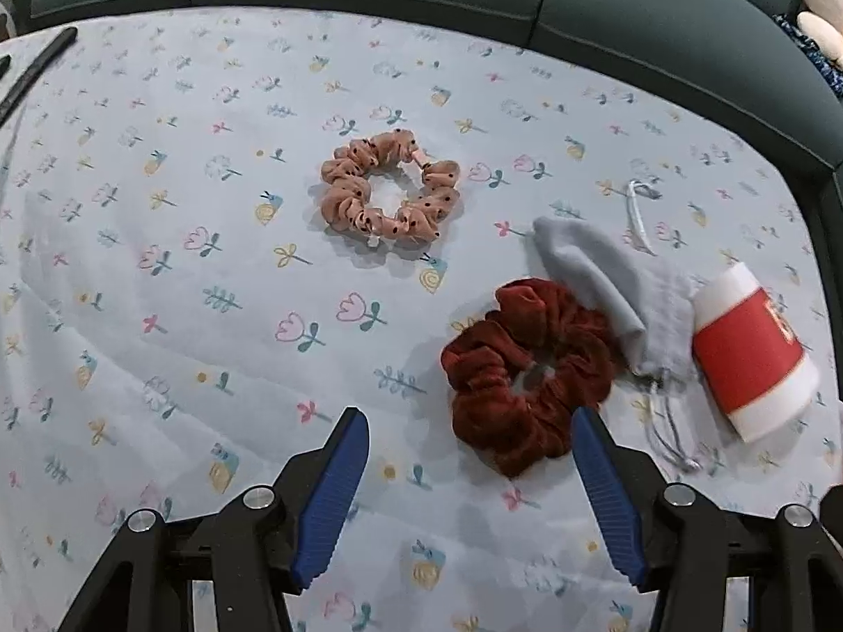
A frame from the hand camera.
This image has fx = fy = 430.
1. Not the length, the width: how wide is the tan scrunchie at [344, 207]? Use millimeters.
About 66 mm.
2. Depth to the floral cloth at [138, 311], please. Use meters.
About 0.174 m.
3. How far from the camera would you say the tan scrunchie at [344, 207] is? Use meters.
About 0.203 m.
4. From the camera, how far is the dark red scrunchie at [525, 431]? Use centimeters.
About 16.3 cm.
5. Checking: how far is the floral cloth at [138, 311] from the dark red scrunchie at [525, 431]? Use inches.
About 7.8 in.
